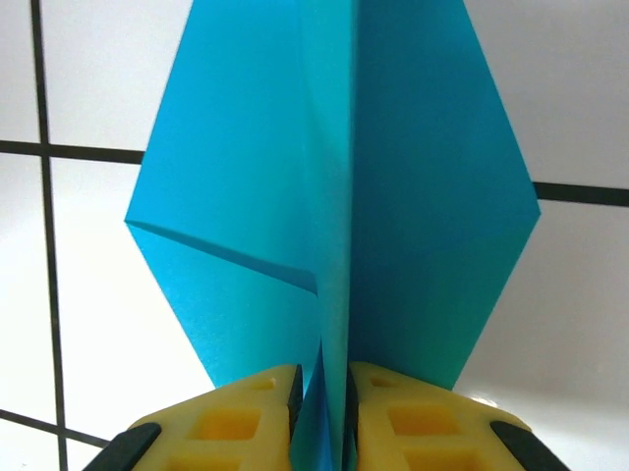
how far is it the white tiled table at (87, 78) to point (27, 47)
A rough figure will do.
2 cm
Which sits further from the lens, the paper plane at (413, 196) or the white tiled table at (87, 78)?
the white tiled table
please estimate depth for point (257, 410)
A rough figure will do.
7 cm
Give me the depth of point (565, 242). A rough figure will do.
9 cm
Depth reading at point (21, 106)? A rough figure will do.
12 cm
